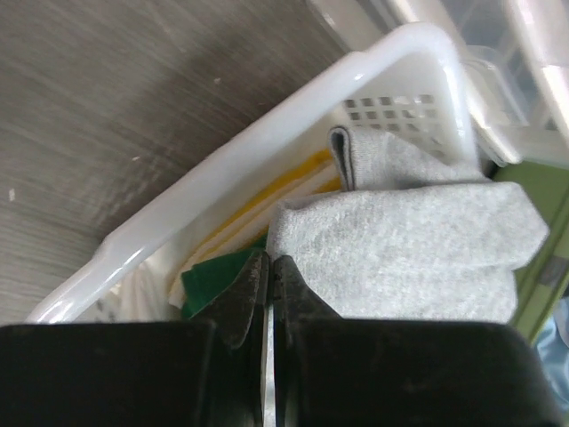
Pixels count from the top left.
Q: depth from camera for the spot at <491, 100>
In centimetres, please. Round it.
A: 27 cm
Q: distance camera the spot at <116, 135>
In centimetres, please. Round it.
A: 23 cm
Q: If I'm looking through this camera, how far away is the spot at <498, 90>? In centimetres, please. Round it.
A: 25 cm
Q: which one closer to camera, the spot at <559, 261> or the spot at <127, 51>?
A: The spot at <127, 51>
Q: please estimate depth for the spot at <87, 120>
In centimetres, please. Round it.
A: 22 cm
Q: How far from the spot at <429, 60> is the spot at <87, 120>? In centimetres, please. Round it.
A: 19 cm
Q: Depth reading at the spot at <429, 60>? In centimetres, please. Round it.
A: 21 cm
